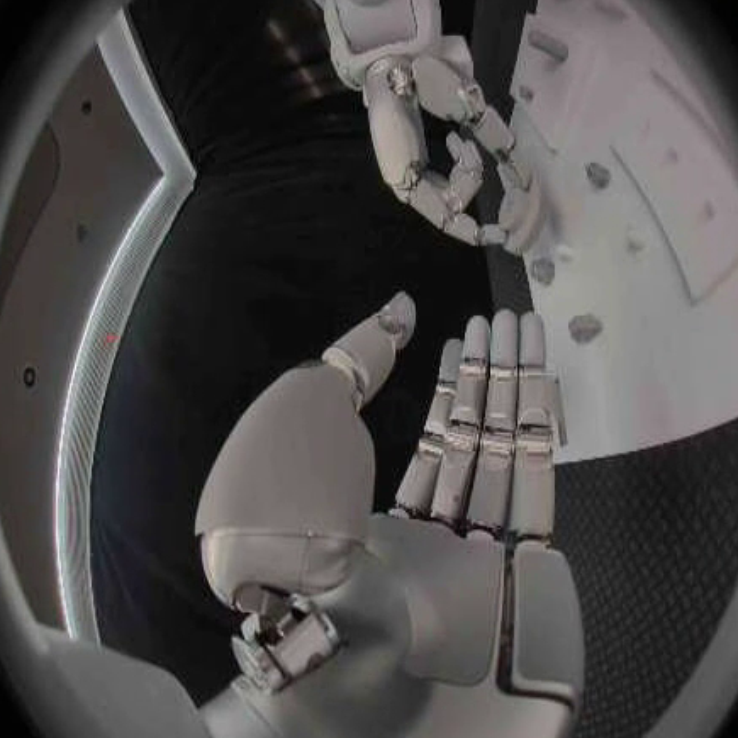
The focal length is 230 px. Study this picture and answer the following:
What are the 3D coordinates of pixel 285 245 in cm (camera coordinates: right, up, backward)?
(-34.0, 40.4, -87.6)

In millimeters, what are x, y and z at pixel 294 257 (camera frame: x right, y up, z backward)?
(-289, 347, -846)

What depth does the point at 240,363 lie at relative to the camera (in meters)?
0.72

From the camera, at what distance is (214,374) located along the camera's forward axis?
0.71 metres

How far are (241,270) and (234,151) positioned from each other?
1030 millimetres

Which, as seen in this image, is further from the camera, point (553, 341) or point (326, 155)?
point (326, 155)

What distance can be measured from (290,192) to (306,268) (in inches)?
18.60

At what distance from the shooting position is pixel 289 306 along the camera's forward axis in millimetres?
770

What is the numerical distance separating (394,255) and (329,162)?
686 mm

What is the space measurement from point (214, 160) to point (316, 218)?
1.20 m

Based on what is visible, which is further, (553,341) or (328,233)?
(328,233)

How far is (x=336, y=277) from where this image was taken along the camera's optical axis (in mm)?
789

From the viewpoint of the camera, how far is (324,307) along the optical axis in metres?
0.75

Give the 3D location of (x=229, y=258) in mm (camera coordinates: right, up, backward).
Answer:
(-621, 397, -903)

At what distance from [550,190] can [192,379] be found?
3.269ft

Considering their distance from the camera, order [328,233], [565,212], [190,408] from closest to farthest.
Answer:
1. [565,212]
2. [190,408]
3. [328,233]

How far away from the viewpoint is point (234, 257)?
0.90 metres

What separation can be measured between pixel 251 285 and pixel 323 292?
1.000 feet

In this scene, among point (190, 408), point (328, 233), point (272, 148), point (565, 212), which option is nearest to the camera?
point (565, 212)

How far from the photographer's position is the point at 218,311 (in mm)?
804

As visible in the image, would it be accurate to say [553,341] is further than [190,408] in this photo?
No

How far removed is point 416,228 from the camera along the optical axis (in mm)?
825

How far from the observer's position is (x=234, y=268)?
0.87 metres
